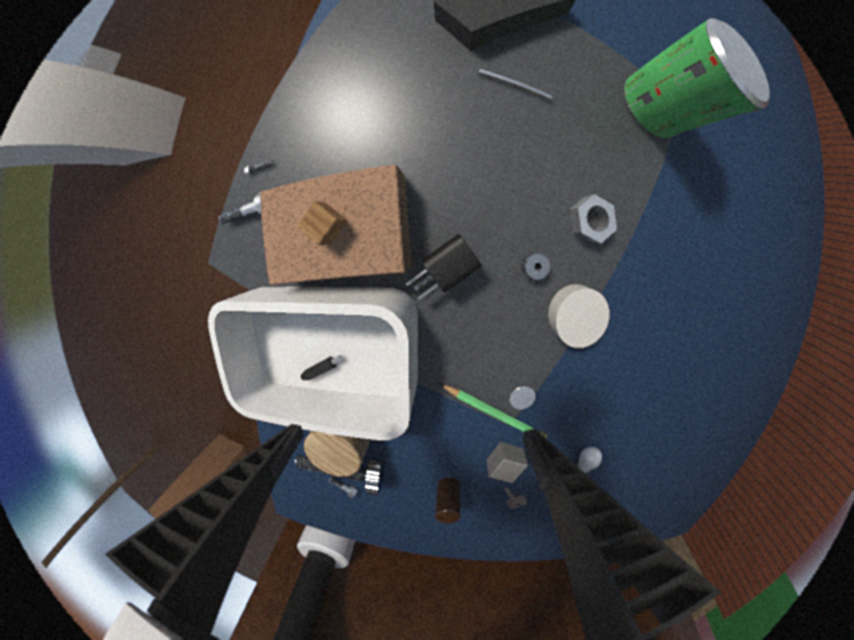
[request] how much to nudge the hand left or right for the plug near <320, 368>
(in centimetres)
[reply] Left by 8.6 cm
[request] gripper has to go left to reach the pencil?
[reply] No
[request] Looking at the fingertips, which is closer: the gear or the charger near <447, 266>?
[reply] The charger
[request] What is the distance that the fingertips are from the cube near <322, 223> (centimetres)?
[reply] 12.6 cm
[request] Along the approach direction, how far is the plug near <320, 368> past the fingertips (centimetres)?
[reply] 11.3 cm
